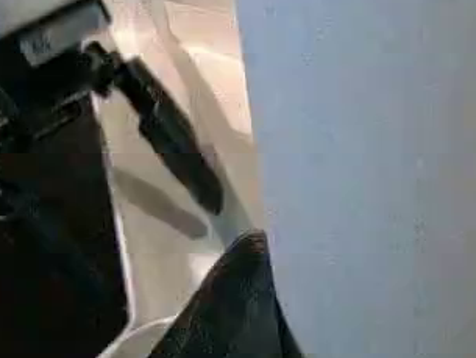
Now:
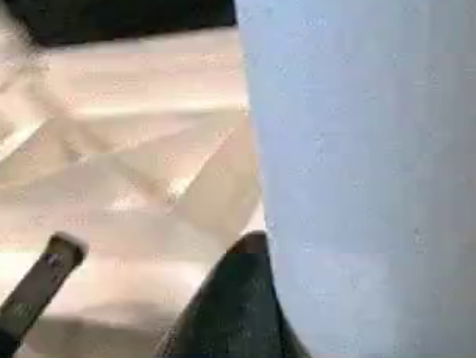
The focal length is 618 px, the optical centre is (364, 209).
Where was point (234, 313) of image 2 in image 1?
on the gripper
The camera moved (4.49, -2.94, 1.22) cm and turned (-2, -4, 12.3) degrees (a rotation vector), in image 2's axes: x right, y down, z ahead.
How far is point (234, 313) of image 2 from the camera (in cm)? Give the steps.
In image 1: it moves with the camera, so can't triangulate
Depth ~ 7.8 cm
